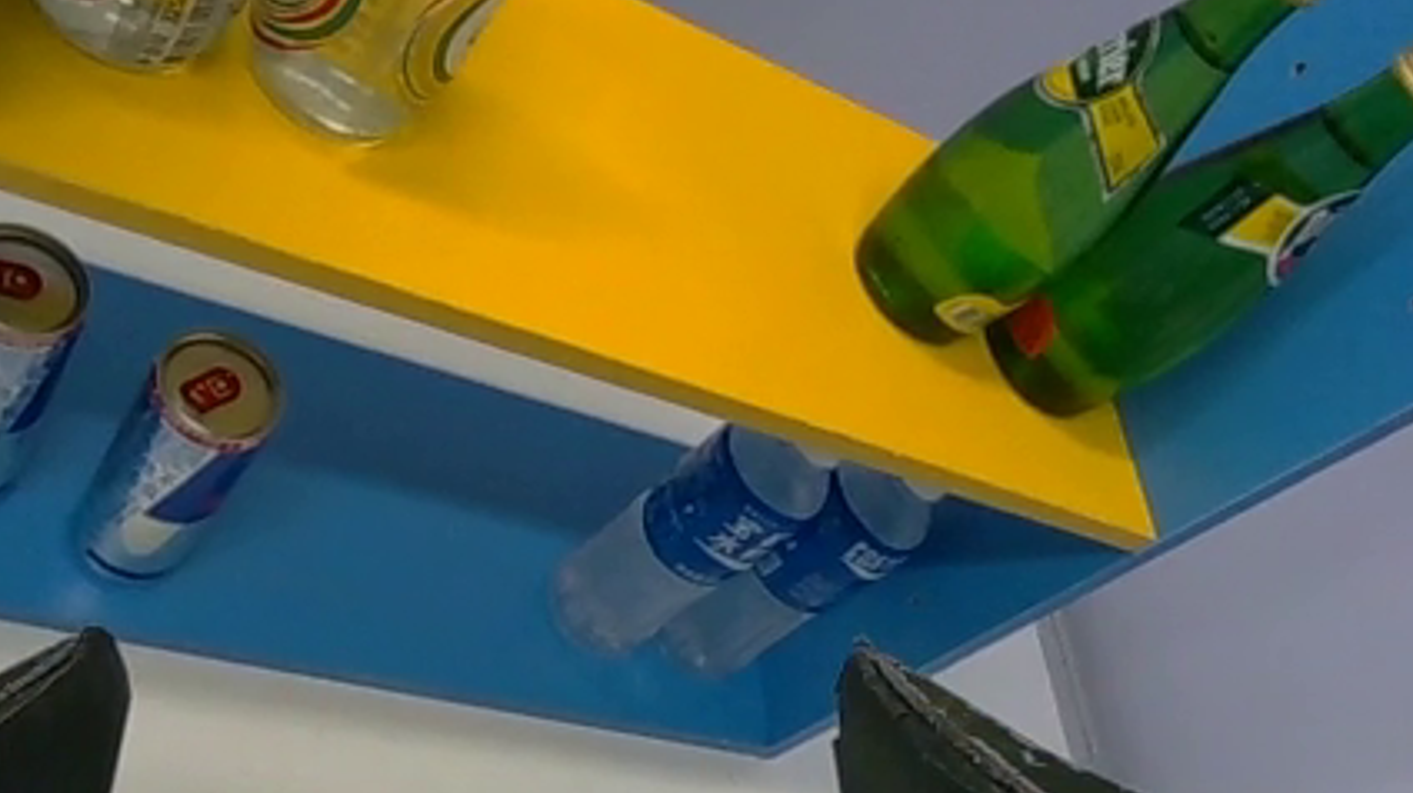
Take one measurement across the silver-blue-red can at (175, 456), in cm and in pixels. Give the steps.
Physical size: about 4.8 cm
Edges: (126, 423), (228, 492)
Size in pixels = sqrt((228 - 126)^2 + (492 - 423)^2) = 123 px
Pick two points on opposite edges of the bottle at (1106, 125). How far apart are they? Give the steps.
Physical size: about 5.0 cm
Edges: (1058, 67), (1150, 177)
Size in pixels = sqrt((1150 - 1058)^2 + (177 - 67)^2) = 143 px
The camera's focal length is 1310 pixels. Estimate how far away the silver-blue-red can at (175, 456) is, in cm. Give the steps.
Depth = focal length * physical size / size in pixels = 1310 * 4.8 / 123 = 51.1 cm
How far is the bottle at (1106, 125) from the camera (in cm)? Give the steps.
Depth = focal length * physical size / size in pixels = 1310 * 5.0 / 143 = 45.8 cm
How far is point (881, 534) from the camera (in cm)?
61.8
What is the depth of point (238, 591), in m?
0.619
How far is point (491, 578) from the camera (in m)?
0.700
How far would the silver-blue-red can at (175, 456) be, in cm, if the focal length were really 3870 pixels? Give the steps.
Depth = focal length * physical size / size in pixels = 3870 * 4.8 / 123 = 151.0 cm
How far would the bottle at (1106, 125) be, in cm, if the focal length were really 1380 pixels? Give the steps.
Depth = focal length * physical size / size in pixels = 1380 * 5.0 / 143 = 48.3 cm
